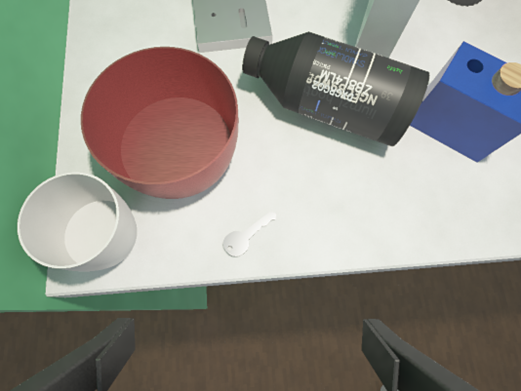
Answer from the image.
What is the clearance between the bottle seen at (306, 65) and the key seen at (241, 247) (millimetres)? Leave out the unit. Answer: 87
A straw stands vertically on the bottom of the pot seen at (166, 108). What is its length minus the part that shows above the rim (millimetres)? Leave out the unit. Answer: 51
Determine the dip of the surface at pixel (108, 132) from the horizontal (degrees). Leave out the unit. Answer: 79
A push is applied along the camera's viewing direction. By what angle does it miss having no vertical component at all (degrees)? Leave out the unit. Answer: 71
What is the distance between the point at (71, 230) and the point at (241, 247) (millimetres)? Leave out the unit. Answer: 138
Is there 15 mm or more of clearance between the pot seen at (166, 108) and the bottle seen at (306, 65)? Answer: yes
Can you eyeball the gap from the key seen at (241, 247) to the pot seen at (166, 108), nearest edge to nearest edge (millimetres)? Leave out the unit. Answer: 41
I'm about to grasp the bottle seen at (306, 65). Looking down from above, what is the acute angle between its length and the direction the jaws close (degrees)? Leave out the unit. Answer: 22
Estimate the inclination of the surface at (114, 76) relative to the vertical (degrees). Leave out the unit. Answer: 1
